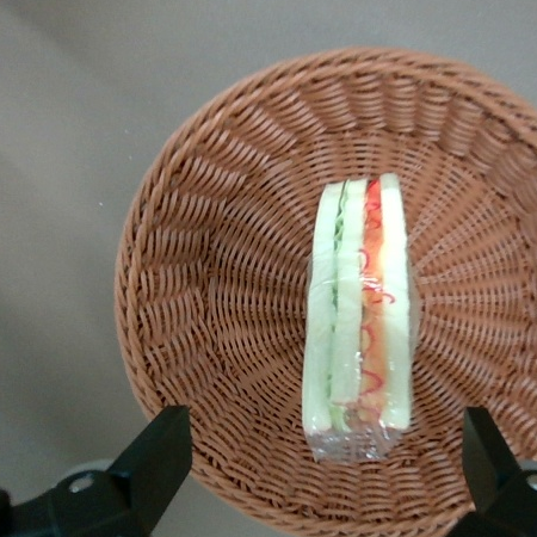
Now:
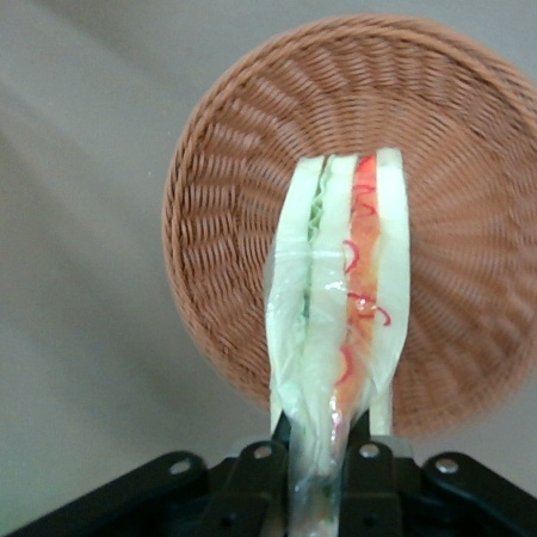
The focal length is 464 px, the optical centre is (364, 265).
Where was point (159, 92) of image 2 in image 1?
[123, 108]
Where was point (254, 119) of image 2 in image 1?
[243, 156]
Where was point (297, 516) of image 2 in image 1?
moved
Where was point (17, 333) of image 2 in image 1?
out of view
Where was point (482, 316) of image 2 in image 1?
[490, 401]
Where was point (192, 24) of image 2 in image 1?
[173, 33]
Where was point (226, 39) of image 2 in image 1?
[213, 56]
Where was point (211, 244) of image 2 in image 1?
[176, 297]
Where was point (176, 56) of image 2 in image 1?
[148, 68]
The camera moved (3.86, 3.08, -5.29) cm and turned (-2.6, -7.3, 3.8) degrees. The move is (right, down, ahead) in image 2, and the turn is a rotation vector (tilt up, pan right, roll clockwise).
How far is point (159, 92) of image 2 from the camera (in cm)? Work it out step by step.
Same point in image 1: (123, 108)
Lens distortion: small
With the camera's turn undone = (123, 108) rotated by (2.6, 7.3, -3.8) degrees = (181, 108)
Parallax in x = 181 - 159 = 22 px
Pixels from centre = 181 - 364 = -183 px
Depth = (focal length · move right - pixels from centre · move ahead) / parallax = (464 · 3.86 - (-183) · (-5.29)) / 22 = (1791.04 - 968.07) / 22 = 822.97 / 22 = 37.4 cm
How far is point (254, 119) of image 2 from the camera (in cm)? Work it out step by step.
Same point in image 1: (243, 156)
Lens distortion: small
With the camera's turn undone = (243, 156) rotated by (2.6, 7.3, -3.8) degrees = (296, 143)
Parallax in x = 296 - 254 = 42 px
Pixels from centre = 296 - 364 = -68 px
Depth = (focal length · move right - pixels from centre · move ahead) / parallax = (464 · 3.86 - (-68) · (-5.29)) / 42 = (1791.04 - 359.72) / 42 = 1431.32 / 42 = 34.1 cm
